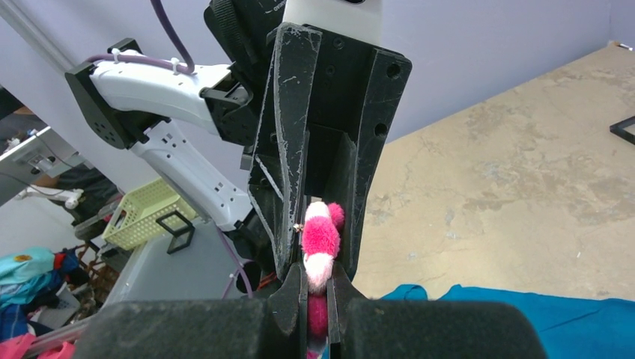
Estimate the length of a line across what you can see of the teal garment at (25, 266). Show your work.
Actual span ≈ 9.9 cm
Endpoints: (21, 251), (30, 279)
Span in pixels = sqrt((30 - 21)^2 + (279 - 251)^2) = 29 px
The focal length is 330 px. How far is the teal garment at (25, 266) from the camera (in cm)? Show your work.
Depth = focal length * actual span / span in pixels = 330 * 9.9 / 29 = 112.7 cm
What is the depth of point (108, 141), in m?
0.454
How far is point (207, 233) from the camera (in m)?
0.860
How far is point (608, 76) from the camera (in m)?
0.600
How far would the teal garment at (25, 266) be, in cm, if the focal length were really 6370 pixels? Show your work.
Depth = focal length * actual span / span in pixels = 6370 * 9.9 / 29 = 2174.6 cm
